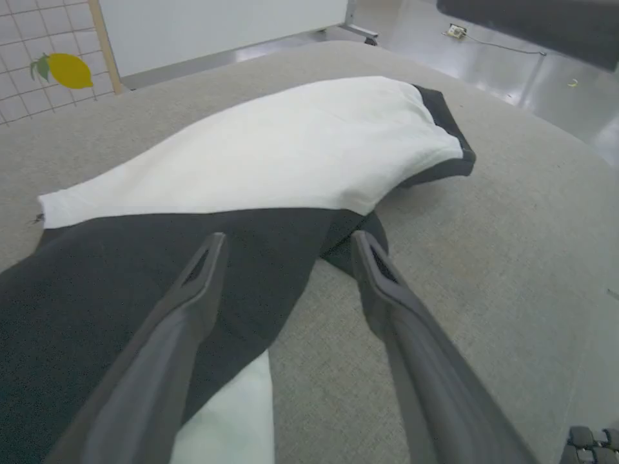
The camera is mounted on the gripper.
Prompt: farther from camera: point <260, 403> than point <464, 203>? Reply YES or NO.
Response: NO

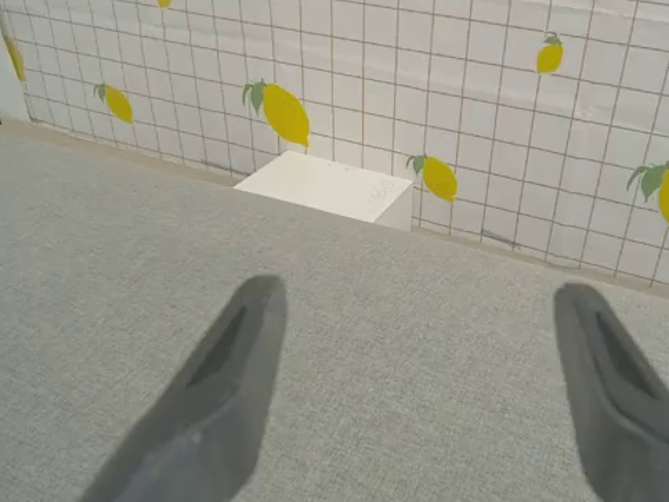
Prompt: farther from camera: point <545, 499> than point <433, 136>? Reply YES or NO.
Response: NO

